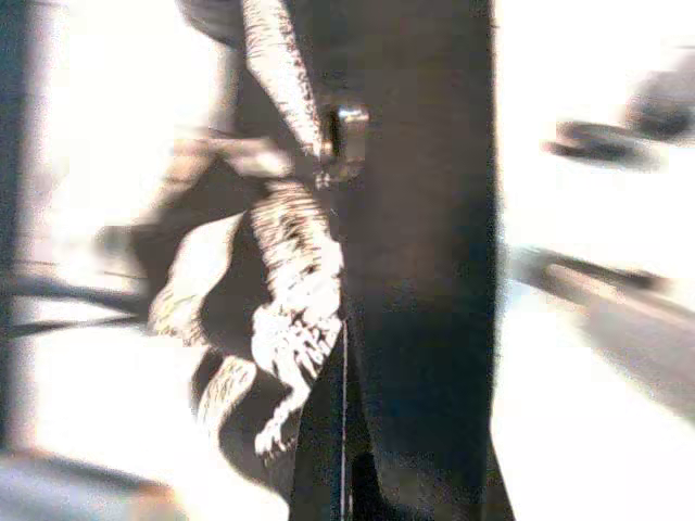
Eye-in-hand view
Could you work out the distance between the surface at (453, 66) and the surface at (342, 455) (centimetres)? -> Best guess: 6.4 cm.
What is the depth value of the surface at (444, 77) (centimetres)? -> It's roughly 6.4 cm from the lens.
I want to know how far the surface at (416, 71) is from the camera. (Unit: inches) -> Its depth is about 2.6 in.
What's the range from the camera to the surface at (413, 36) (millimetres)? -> Approximately 67 mm.
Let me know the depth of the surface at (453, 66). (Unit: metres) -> Estimated at 0.063 m.
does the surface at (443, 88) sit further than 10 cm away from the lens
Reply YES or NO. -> NO
